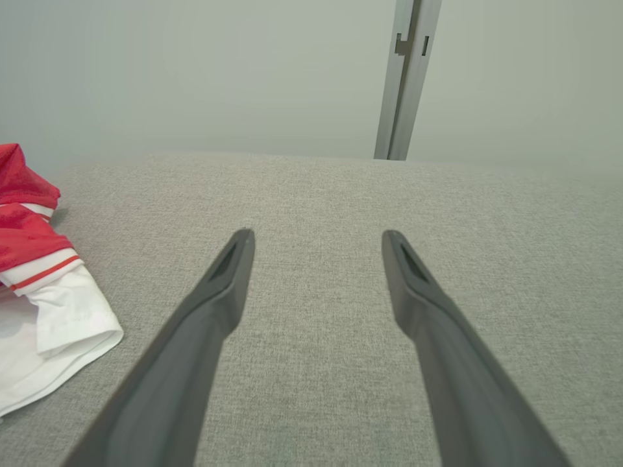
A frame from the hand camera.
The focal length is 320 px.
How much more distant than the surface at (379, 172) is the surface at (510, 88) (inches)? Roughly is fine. Approximately 9 in
